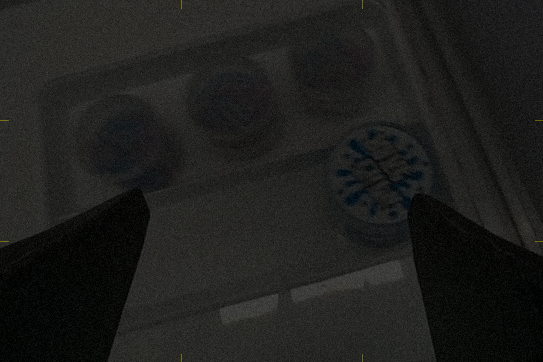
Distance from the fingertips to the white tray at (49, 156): 25.6 cm.
